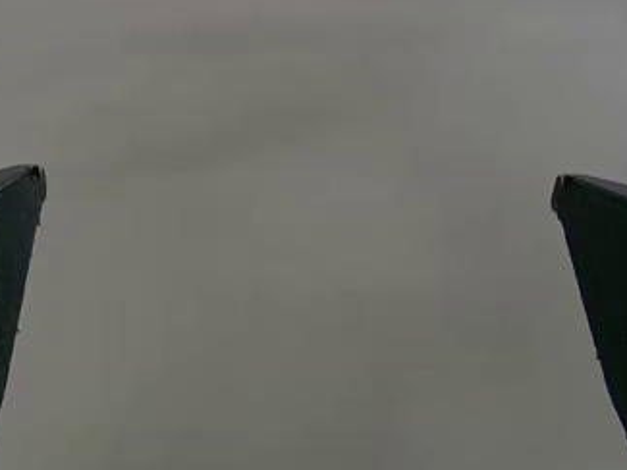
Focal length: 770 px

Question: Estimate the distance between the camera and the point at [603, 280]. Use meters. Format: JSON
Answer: {"result_m": 0.094}

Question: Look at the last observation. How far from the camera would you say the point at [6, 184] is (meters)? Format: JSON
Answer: {"result_m": 0.087}

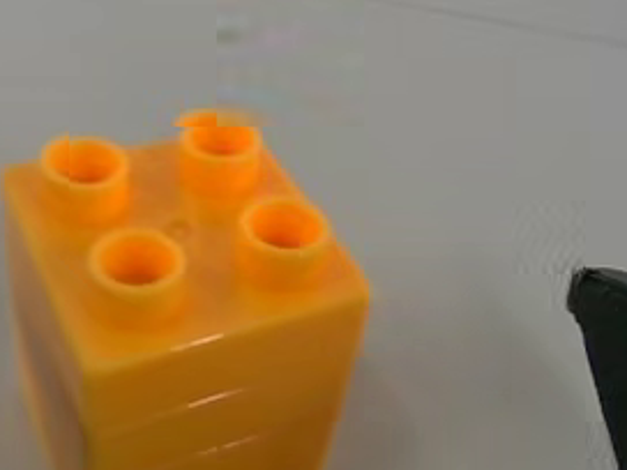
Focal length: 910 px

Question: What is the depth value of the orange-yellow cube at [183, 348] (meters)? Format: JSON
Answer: {"result_m": 0.090}

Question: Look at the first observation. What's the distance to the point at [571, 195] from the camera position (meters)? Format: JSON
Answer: {"result_m": 0.103}

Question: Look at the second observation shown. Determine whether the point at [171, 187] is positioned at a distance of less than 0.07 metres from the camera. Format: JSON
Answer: {"result": false}

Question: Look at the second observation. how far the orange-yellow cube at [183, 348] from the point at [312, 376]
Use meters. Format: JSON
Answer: {"result_m": 0.018}

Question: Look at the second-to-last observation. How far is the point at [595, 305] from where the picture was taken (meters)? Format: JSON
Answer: {"result_m": 0.097}

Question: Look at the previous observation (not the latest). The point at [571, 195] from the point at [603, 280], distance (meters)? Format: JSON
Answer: {"result_m": 0.014}

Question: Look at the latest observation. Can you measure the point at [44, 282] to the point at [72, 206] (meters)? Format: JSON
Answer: {"result_m": 0.010}

